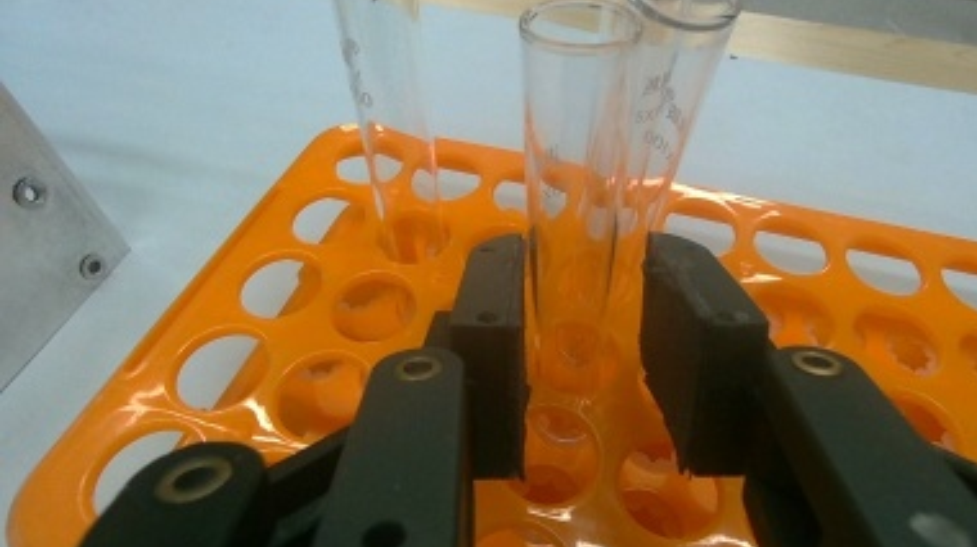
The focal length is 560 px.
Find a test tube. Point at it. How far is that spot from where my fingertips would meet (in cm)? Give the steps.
Where the fingertips would meet: at (588, 320), depth ≈ 11.2 cm
Test tube: at (386, 26), depth ≈ 10.0 cm
Ahead = object depth - fingertip depth = 10.0 - 11.2 = -1.2 cm
Right of the fingertips ≈ -3.7 cm
Down from the fingertips ≈ -5.3 cm
Straight-line distance = √(ahead² + right² + down²) = √((-1.2)² + (-3.7)² + (-5.3)²) = 6.6 cm
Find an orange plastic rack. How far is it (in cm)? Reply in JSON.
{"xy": [610, 525], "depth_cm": 9.6}
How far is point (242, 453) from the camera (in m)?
0.061
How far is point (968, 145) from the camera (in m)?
0.252
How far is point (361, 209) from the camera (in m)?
0.143
